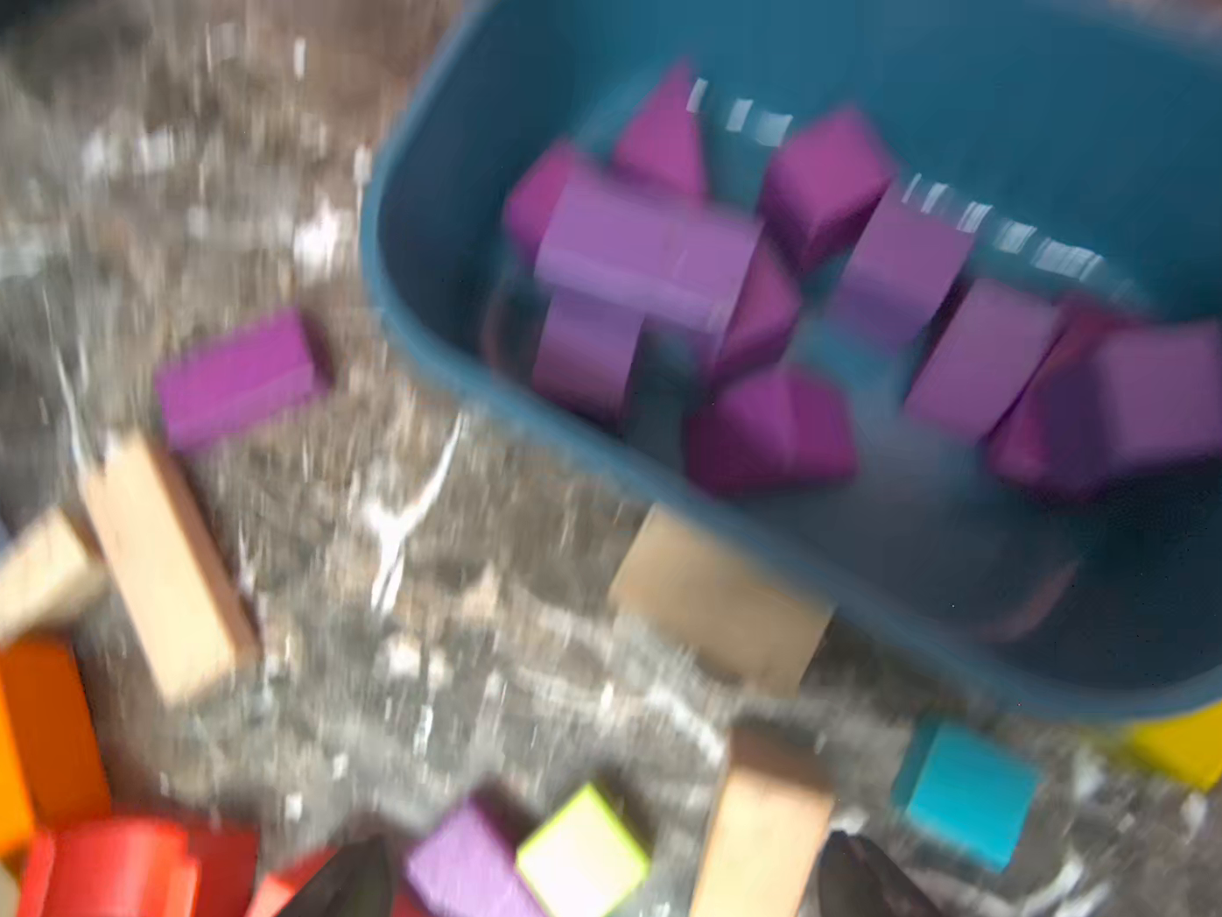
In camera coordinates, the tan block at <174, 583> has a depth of 20.5 cm.
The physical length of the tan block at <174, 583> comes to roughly 9.1 cm.
